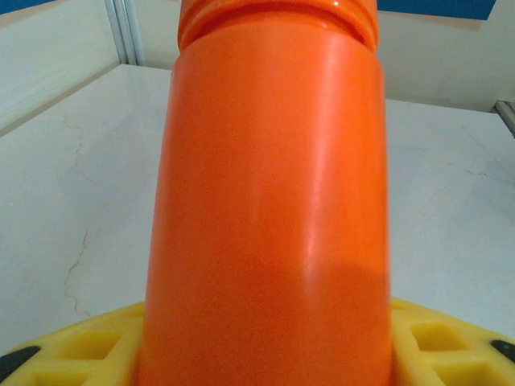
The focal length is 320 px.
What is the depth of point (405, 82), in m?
0.577
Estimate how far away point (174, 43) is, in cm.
63.8
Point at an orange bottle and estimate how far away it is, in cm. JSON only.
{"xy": [269, 289], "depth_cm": 5.1}
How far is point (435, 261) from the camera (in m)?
0.288
